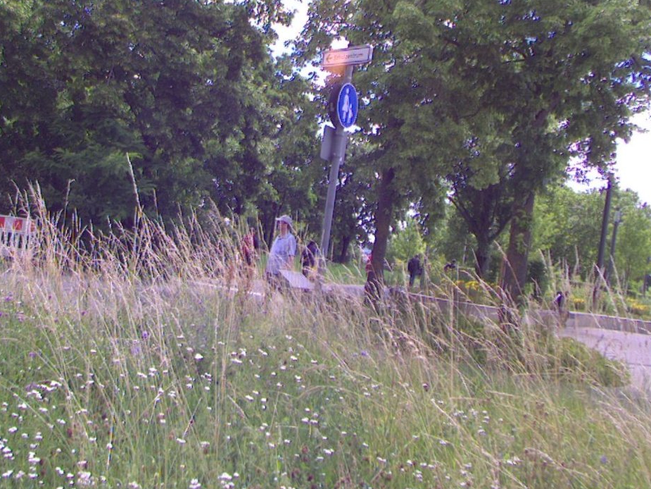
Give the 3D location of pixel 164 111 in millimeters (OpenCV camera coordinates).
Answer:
(-4220, -3340, 17666)

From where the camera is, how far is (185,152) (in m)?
17.7

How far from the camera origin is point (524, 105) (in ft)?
38.3

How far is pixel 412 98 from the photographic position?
12.3 m

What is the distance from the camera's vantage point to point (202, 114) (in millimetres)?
17920

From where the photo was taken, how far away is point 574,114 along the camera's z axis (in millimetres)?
14418

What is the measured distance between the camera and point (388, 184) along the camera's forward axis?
1678 cm

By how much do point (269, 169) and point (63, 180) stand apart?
19.0ft

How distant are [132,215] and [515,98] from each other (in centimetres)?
895

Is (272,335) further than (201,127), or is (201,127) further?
(201,127)

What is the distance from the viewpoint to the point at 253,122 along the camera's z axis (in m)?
18.6

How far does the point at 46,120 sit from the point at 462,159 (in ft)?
33.0

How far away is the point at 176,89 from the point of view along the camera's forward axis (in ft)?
59.7

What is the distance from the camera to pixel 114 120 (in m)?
16.3

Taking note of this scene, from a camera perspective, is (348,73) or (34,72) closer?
(348,73)

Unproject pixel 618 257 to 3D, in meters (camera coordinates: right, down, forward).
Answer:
(17.55, 0.73, 44.89)

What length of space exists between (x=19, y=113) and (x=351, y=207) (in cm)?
3474

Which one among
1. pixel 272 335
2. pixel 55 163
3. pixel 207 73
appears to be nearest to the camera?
pixel 272 335

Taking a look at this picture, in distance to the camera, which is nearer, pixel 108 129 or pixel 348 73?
pixel 348 73

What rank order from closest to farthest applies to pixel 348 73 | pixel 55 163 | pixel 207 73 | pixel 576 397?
pixel 576 397, pixel 348 73, pixel 55 163, pixel 207 73

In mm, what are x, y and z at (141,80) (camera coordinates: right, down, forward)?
(-4715, -4033, 17255)

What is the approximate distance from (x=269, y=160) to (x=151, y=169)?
2987 mm

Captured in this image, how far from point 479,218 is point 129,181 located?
16978 millimetres
